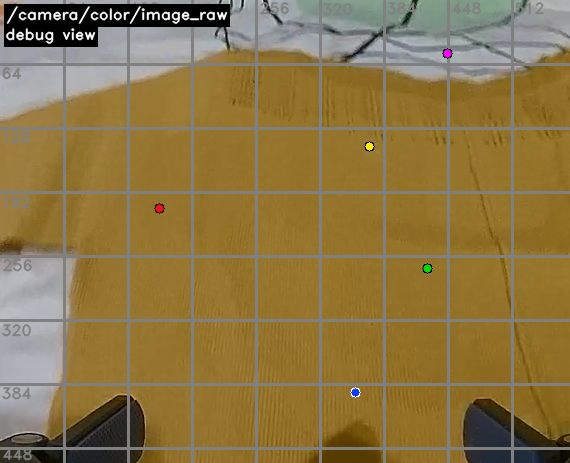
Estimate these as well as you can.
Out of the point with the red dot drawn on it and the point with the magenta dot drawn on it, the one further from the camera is the point with the magenta dot drawn on it.
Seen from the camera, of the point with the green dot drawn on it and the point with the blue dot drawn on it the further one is the point with the green dot drawn on it.
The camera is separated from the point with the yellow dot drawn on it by 12 inches.
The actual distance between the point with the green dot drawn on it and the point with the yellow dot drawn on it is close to 3 inches.
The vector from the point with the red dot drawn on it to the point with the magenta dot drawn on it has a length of 9 inches.
